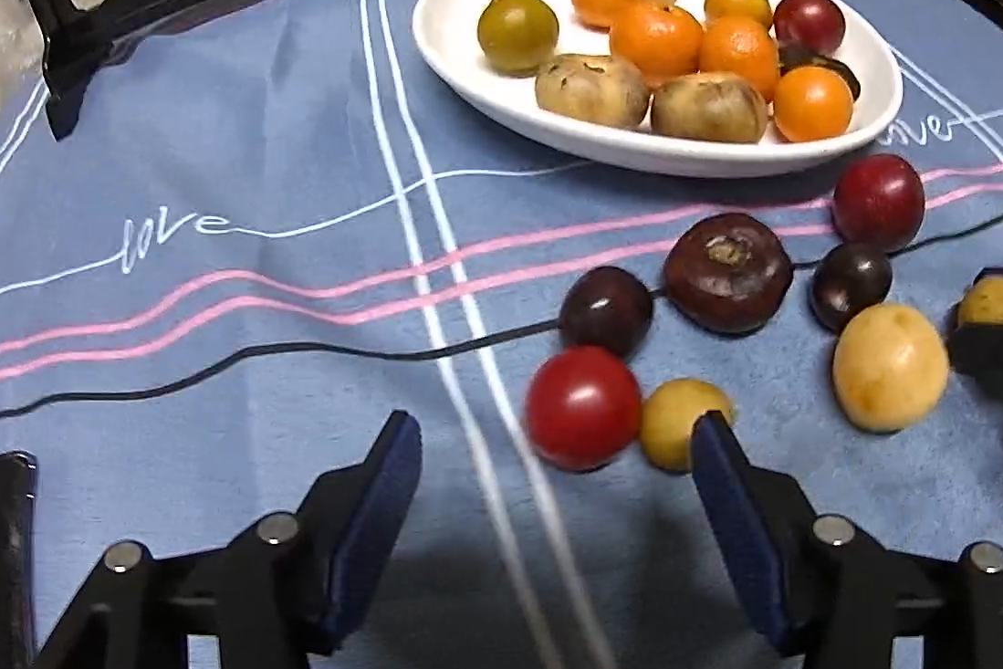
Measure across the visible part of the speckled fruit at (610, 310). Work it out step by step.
Actual size ≈ 2.6 cm
Edge pixels: (564, 299), (651, 320)
Apparent size = sqrt((651 - 564)^2 + (320 - 299)^2) = 89 px
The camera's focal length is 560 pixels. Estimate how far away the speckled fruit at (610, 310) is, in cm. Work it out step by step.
Distance from the camera = focal length * actual size / apparent size = 560 * 2.6 / 89 = 16.4 cm
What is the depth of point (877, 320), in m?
0.15
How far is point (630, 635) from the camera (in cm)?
12.0
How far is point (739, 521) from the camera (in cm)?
8.4
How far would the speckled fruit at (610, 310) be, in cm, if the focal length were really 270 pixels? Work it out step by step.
Distance from the camera = focal length * actual size / apparent size = 270 * 2.6 / 89 = 7.9 cm
